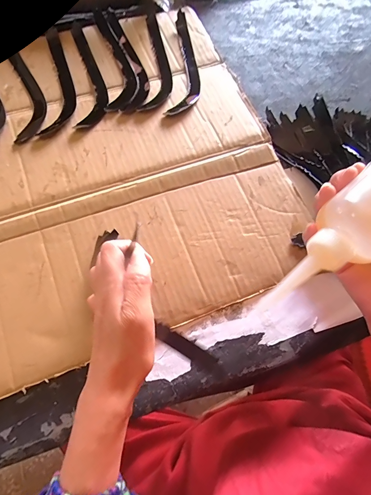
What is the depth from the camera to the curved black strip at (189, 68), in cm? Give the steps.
Edge pixels: (181, 9), (168, 116)
Actual size parallel to the image plane ≈ 16.4 cm
Size in pixels = √((181 - 168)² + (116 - 9)²) = 108 px
Focal length ≈ 290 px
Distance from the camera = focal length × actual size / size in pixels = 290 × 16.4 / 108 = 44.0 cm
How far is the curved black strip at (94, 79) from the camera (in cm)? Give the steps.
Edge pixels: (78, 22), (84, 129)
Actual size parallel to the image plane ≈ 16.0 cm
Size in pixels = √((84 - 78)² + (129 - 22)²) = 107 px
Distance from the camera = focal length × actual size / size in pixels = 290 × 16.0 / 107 = 43.4 cm
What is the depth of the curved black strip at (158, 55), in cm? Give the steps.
Edge pixels: (153, 12), (145, 111)
Actual size parallel to the image plane ≈ 15.1 cm
Size in pixels = √((153 - 145)² + (111 - 12)²) = 99 px
Distance from the camera = focal length × actual size / size in pixels = 290 × 15.1 / 99 = 44.2 cm
